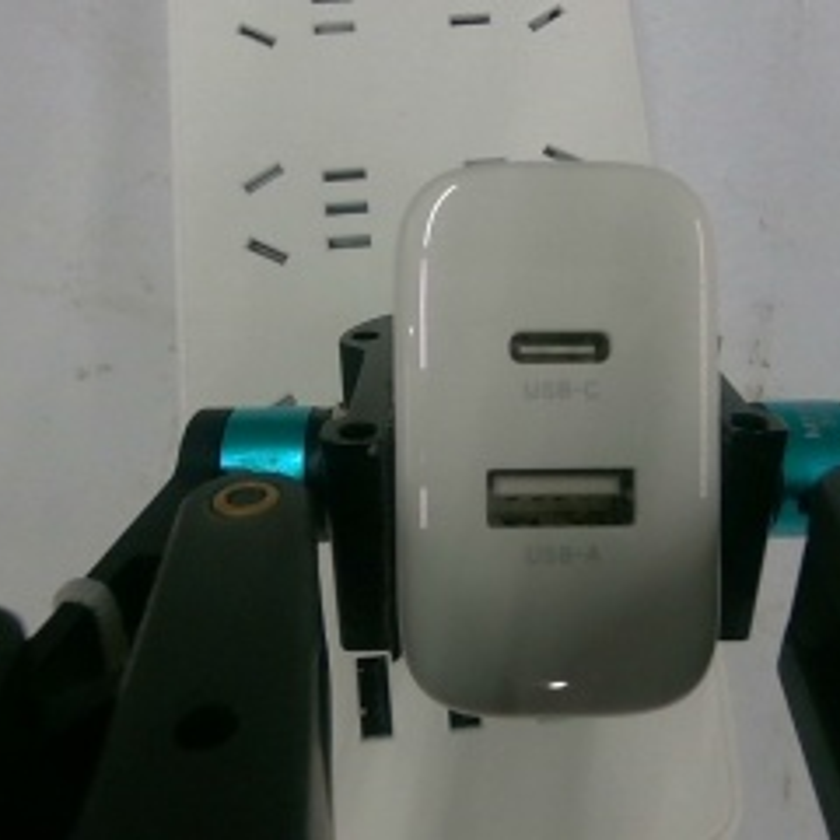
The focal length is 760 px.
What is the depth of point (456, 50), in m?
0.139
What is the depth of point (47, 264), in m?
0.160
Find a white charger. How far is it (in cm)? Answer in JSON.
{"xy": [558, 369], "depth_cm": 7.8}
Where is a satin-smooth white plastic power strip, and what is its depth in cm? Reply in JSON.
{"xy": [344, 96], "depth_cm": 13.7}
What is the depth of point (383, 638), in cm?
9.0
